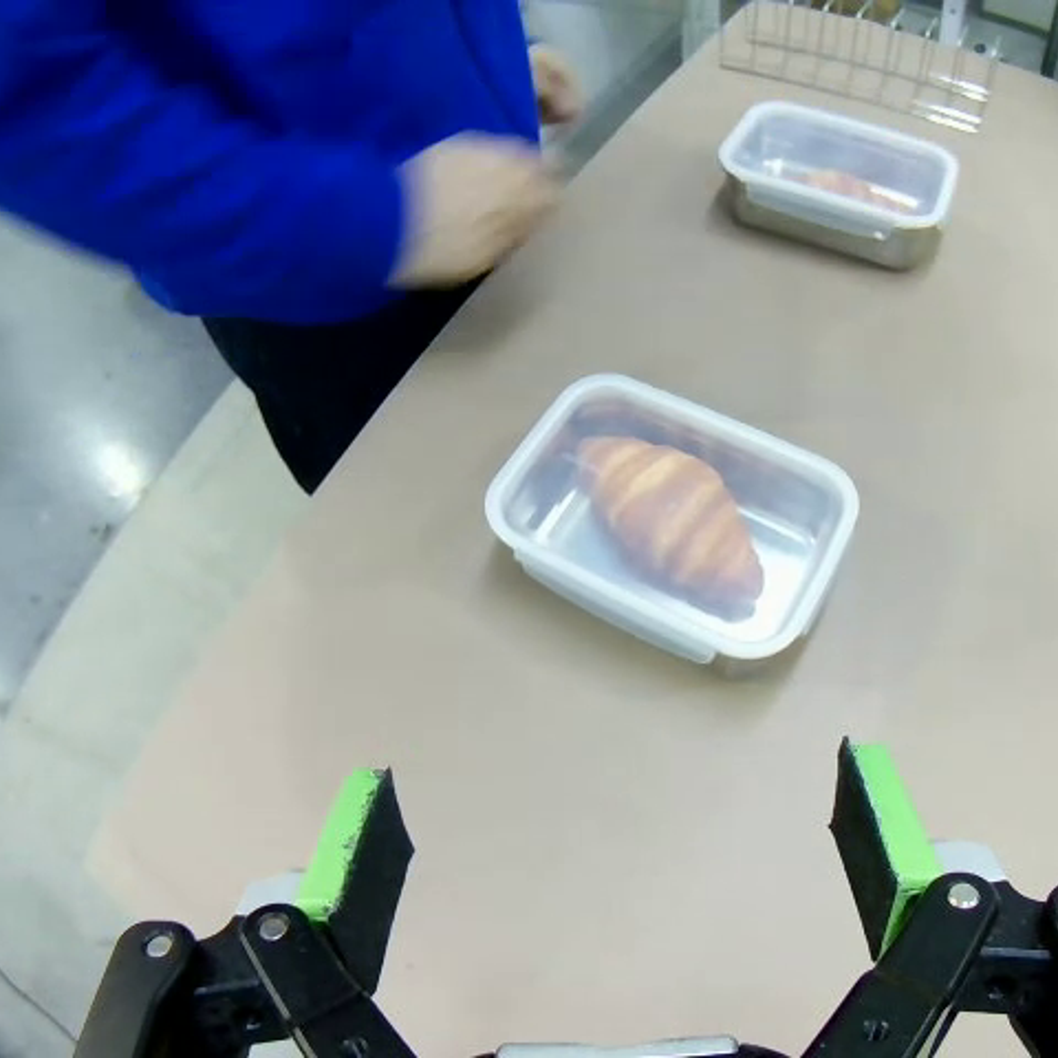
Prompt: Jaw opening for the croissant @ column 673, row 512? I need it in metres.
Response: 0.077 metres

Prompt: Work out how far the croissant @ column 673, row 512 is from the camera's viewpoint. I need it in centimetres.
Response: 45.8 centimetres

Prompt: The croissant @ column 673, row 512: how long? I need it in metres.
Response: 0.129 metres

